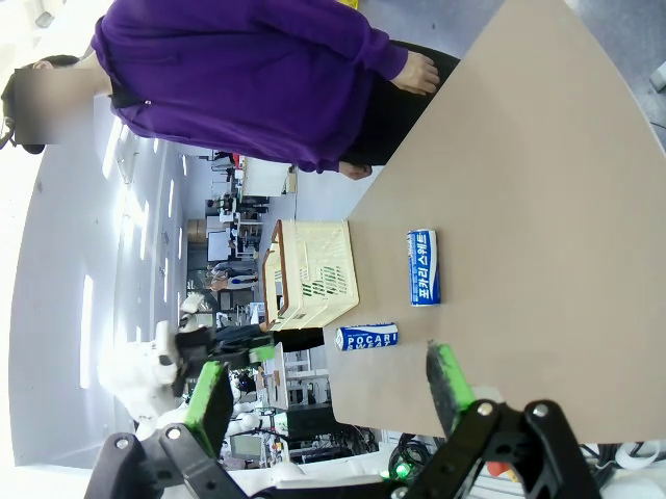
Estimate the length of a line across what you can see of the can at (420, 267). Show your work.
True span: about 4.7 cm
Edges: (409, 268), (438, 267)
Span in the image = sqrt((438 - 409)^2 + (268 - 267)^2) = 29 px
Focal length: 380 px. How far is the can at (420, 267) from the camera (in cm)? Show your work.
Depth = focal length * true span / span in the image = 380 * 4.7 / 29 = 61.6 cm
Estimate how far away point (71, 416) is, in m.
2.37
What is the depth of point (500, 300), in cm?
45.6
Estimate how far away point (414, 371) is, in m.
0.65
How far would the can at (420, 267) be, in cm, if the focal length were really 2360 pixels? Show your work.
Depth = focal length * true span / span in the image = 2360 * 4.7 / 29 = 382.5 cm
